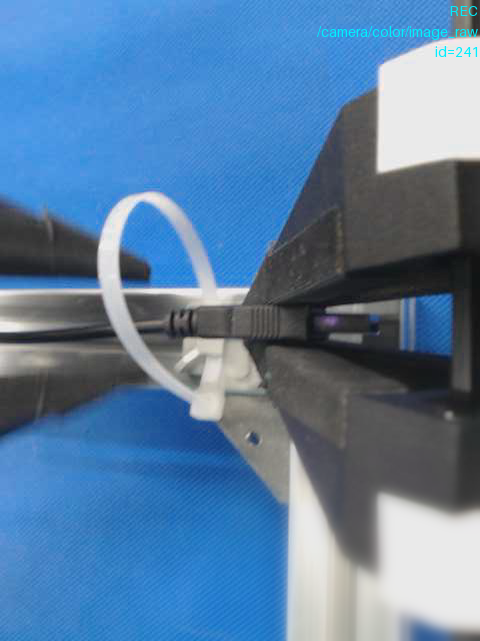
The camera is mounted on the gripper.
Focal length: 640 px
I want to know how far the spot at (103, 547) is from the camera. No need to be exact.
22 cm
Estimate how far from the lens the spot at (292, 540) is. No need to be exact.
17 cm
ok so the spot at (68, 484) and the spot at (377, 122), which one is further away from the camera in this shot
the spot at (68, 484)
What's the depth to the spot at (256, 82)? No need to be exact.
21 cm
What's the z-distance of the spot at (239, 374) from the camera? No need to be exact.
17 cm
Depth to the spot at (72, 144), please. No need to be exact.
23 cm
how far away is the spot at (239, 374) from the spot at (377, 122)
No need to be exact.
11 cm
